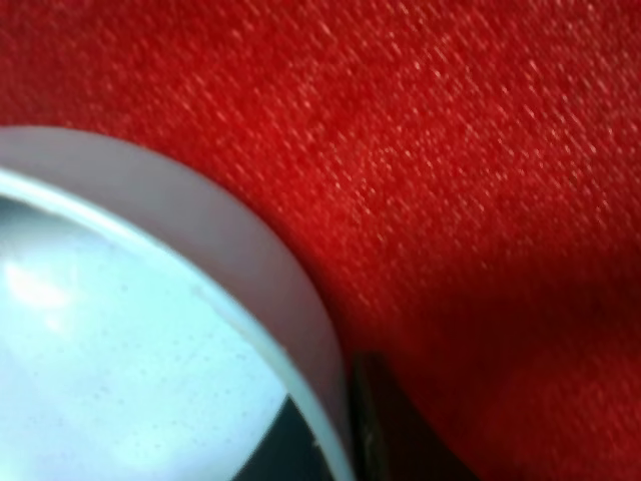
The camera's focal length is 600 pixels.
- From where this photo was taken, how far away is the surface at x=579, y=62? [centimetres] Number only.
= 11.4
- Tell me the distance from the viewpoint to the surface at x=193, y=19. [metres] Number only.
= 0.112
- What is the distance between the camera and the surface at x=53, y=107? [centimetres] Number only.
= 11.8
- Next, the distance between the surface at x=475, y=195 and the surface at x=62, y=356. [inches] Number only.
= 3.7
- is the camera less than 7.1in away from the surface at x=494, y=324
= Yep
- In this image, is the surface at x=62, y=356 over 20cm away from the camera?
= Nope
